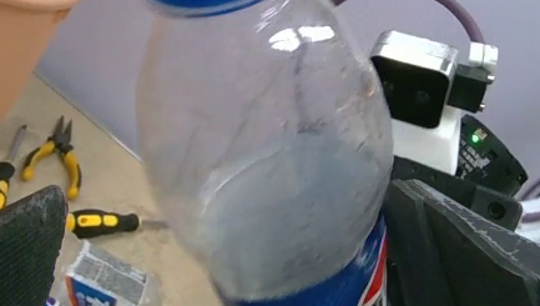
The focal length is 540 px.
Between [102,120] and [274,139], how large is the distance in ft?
2.612

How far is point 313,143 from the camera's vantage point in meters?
0.121

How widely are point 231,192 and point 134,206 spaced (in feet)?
2.023

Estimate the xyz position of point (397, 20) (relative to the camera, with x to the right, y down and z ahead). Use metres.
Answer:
(0.169, -0.175, 0.702)

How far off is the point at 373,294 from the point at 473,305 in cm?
6.2

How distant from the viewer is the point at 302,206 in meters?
0.128

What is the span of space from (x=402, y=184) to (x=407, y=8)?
605 mm

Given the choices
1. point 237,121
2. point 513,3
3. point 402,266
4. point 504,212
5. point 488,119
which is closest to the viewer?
point 237,121

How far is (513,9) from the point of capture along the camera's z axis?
2.175 feet

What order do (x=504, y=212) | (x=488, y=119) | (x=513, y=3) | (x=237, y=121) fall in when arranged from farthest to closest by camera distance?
1. (x=488, y=119)
2. (x=513, y=3)
3. (x=504, y=212)
4. (x=237, y=121)

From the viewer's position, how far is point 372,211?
139 mm

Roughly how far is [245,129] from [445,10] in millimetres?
636

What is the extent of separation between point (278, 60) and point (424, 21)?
0.634m

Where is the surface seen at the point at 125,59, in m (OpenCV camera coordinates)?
(-0.225, -0.146, 0.824)

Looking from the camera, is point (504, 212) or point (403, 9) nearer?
point (504, 212)

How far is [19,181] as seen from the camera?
0.615m

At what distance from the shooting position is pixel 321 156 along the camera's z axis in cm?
12.3

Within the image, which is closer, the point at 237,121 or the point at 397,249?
the point at 237,121

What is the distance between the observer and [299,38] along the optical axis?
0.369ft

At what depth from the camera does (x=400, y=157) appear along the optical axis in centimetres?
27.3

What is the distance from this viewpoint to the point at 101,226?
24.13 inches

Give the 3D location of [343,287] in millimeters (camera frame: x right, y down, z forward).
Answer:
(19, 35, 147)

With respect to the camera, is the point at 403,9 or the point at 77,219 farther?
the point at 403,9
